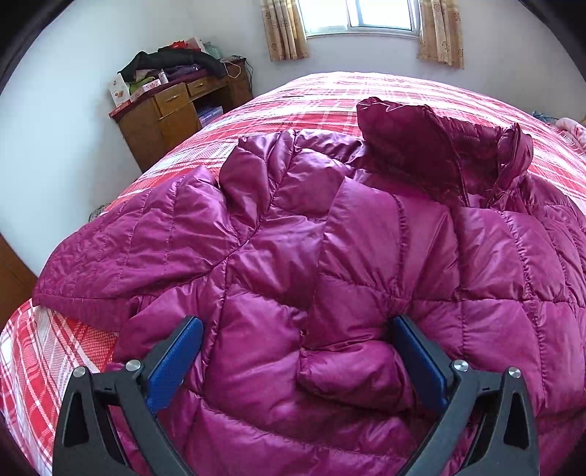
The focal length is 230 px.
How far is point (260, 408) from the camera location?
0.272 ft

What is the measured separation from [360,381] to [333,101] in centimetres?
48.3

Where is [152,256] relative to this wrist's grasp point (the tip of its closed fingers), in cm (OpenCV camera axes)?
(-9.8, -3.1, 0.4)

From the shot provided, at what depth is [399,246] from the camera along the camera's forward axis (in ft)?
0.355

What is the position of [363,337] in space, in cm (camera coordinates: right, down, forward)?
(3.2, 3.9, 9.6)

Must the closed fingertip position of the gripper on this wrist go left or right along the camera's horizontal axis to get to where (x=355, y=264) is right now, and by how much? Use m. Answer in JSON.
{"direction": "right", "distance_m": 0.029}

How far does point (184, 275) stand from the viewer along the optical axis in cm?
12.6

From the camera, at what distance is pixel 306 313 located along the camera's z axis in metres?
0.111

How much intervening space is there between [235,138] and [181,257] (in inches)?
9.62

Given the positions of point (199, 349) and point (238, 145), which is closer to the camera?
point (199, 349)

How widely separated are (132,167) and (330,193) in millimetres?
1934

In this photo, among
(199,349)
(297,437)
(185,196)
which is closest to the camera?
(297,437)

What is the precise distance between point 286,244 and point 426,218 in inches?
3.24

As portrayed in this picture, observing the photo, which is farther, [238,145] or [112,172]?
[112,172]

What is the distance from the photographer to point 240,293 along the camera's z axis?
117 mm

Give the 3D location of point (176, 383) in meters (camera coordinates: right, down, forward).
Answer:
(-0.050, 0.056, 0.074)

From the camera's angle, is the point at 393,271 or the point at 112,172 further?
the point at 112,172

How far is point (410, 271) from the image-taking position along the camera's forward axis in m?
0.103

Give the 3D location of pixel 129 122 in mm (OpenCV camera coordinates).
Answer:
(-1187, -923, 1100)

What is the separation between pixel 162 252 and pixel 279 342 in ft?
0.322

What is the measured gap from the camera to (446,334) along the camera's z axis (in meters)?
0.086

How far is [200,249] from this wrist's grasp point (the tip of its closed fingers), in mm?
69

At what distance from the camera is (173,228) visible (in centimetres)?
14.6

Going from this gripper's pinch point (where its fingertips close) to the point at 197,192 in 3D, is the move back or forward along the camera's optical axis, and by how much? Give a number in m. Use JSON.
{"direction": "forward", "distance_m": 0.032}

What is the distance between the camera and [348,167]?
171 millimetres

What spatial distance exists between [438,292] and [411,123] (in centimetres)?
10.5

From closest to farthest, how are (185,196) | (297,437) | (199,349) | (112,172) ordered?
1. (297,437)
2. (199,349)
3. (185,196)
4. (112,172)
